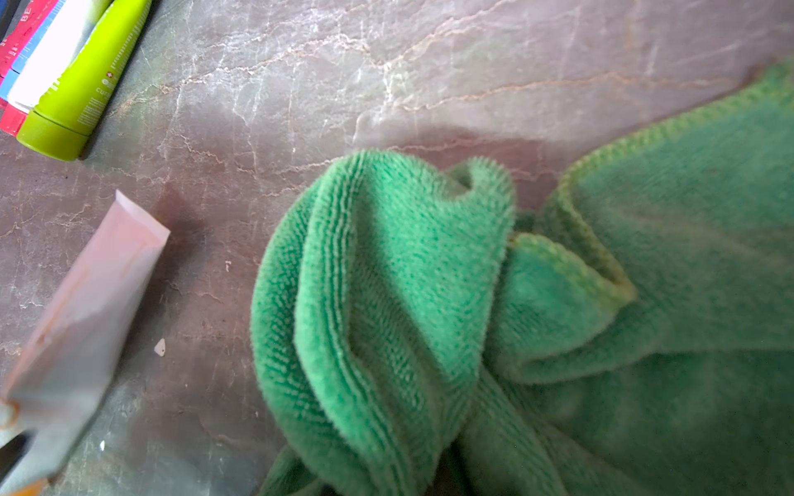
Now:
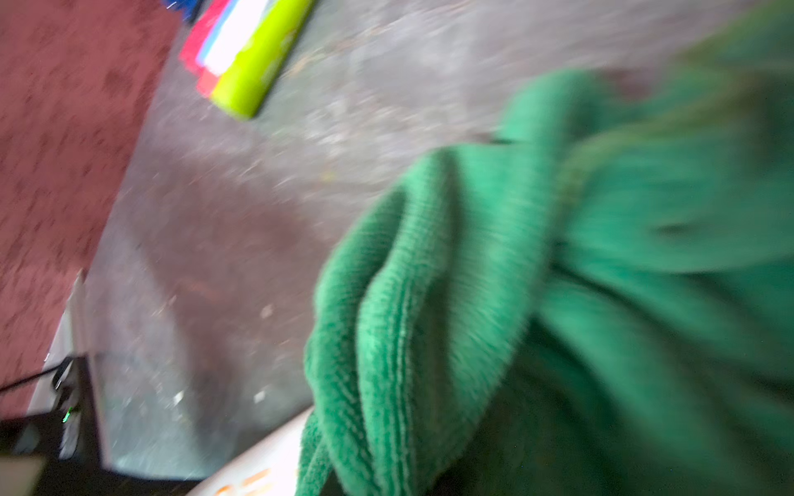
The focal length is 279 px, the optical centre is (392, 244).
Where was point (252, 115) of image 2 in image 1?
[77, 157]
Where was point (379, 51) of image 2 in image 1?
[196, 100]
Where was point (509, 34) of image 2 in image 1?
[285, 97]
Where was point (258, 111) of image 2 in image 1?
[84, 152]
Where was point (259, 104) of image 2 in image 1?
[84, 145]
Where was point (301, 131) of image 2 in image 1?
[128, 175]
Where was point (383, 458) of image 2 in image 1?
moved
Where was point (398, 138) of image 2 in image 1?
[214, 179]
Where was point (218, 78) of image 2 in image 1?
[25, 117]
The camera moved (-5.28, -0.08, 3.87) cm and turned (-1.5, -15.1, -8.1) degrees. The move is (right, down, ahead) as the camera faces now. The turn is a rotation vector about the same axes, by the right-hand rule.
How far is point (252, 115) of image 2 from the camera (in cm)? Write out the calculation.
In image 1: (77, 157)
Lens distortion: small, but non-square pixels can throw off triangulation
Depth by eye ≈ 23.0 cm
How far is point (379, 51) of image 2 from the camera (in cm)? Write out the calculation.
In image 1: (196, 100)
Lens distortion: small, but non-square pixels can throw off triangulation
Depth by eye ≈ 15.6 cm
